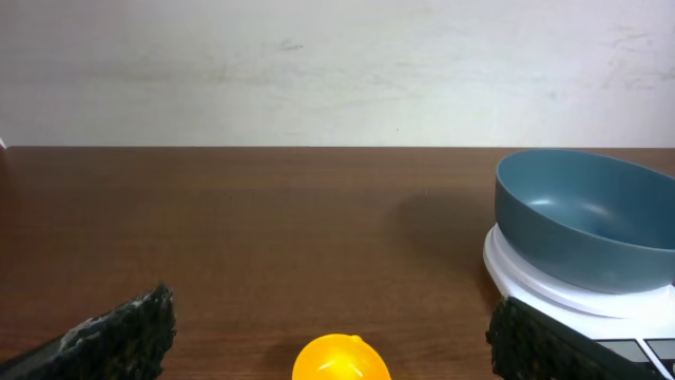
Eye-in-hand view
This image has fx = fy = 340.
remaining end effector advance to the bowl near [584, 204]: 251 mm.
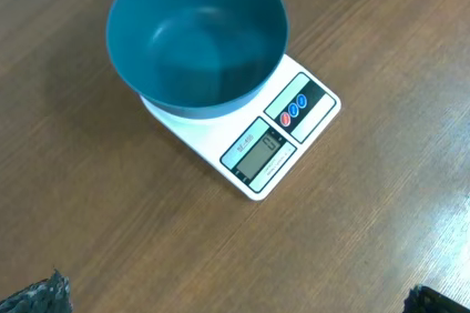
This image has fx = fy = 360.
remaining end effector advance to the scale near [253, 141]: 295 mm.
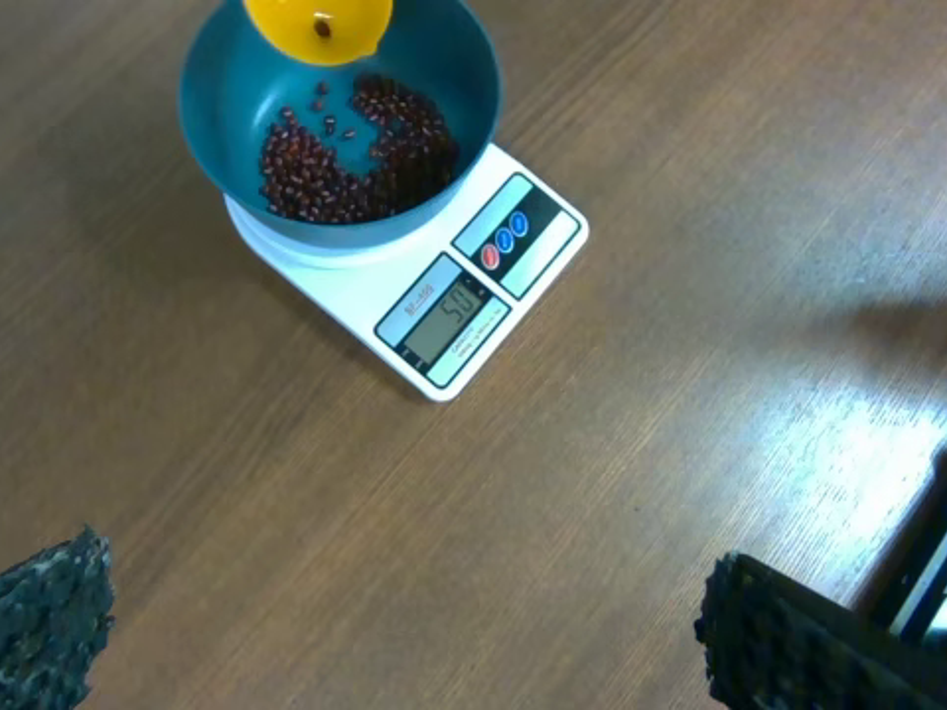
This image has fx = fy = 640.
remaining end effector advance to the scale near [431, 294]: 297 mm.
